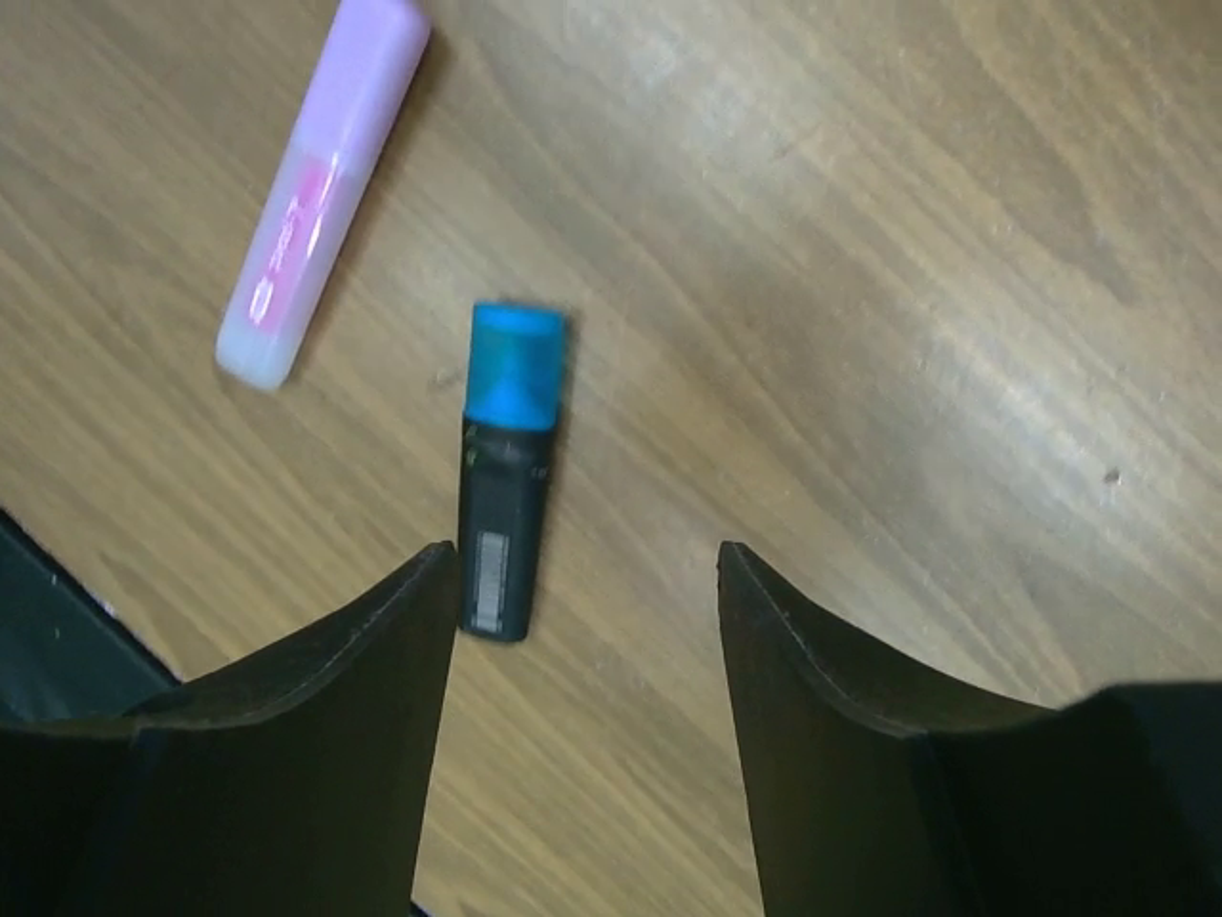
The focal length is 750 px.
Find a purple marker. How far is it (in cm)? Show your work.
Location: (375, 42)
Edge pixels: (277, 173), (357, 203)
Size in pixels = √((357 − 277)² + (203 − 173)²) = 85 px
Physical size ≈ 2.3 cm
Distance = focal length × physical size / size in pixels = 750 × 2.3 / 85 = 20.3 cm
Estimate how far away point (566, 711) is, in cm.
25.3
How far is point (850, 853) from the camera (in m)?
0.066
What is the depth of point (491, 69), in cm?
20.4
